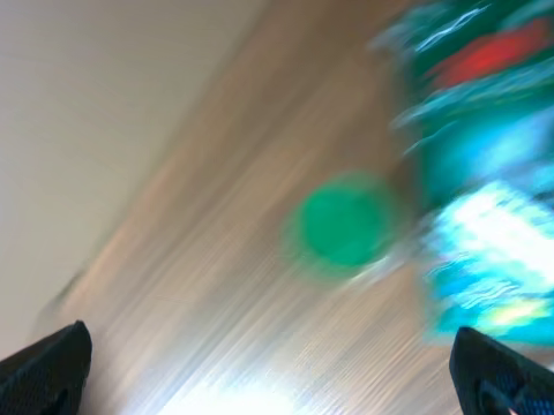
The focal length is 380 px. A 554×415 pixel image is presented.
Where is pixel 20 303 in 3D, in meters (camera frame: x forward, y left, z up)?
(0.476, 0.332, -0.125)

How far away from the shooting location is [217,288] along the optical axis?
394 millimetres

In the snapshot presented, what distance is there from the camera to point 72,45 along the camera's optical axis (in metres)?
0.35

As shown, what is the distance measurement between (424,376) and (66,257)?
0.44m

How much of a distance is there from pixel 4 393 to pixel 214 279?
33.8 cm

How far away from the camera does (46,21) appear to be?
12.87 inches

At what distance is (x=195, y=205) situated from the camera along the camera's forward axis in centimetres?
43.6

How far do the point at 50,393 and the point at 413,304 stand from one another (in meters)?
0.28

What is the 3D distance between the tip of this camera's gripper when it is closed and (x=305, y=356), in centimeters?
25.9

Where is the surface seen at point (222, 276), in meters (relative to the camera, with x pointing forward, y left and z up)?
(0.394, 0.058, -0.072)

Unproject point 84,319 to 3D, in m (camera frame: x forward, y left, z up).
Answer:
(0.476, 0.247, -0.145)

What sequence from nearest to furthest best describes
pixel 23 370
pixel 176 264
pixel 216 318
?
pixel 23 370, pixel 216 318, pixel 176 264

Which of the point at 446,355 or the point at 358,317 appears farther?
the point at 358,317

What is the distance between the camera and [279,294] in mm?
359

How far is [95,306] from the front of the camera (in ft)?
1.55

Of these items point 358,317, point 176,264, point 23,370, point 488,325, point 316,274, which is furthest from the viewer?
point 176,264

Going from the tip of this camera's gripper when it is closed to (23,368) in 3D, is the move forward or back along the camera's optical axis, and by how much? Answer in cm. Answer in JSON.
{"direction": "back", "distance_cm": 2.6}

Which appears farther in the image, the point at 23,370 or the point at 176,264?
the point at 176,264

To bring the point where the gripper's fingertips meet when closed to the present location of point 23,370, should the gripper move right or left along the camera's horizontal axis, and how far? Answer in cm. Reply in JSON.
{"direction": "left", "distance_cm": 4.6}

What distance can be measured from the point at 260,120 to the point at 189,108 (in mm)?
113

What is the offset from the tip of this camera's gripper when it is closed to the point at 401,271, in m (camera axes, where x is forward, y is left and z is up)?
(0.218, -0.105, -0.019)

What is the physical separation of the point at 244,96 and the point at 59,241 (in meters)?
0.29

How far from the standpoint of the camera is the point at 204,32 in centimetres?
43.6

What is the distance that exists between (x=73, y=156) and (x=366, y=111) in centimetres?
32.1

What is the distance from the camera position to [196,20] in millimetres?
422

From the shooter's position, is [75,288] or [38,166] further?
[75,288]

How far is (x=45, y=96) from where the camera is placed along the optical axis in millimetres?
361
